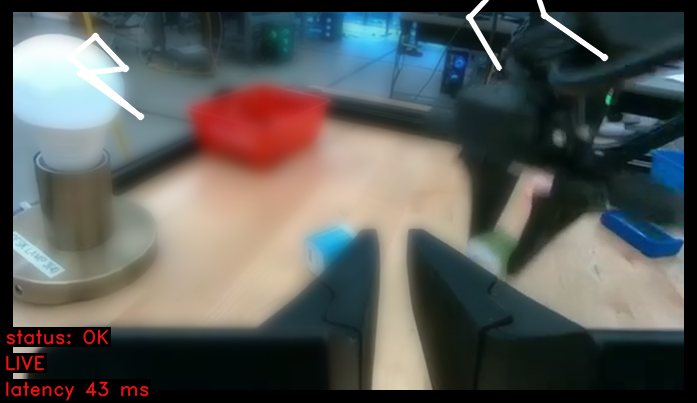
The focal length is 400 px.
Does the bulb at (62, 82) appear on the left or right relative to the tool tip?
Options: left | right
left
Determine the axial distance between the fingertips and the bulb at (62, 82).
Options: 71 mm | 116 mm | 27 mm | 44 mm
116 mm
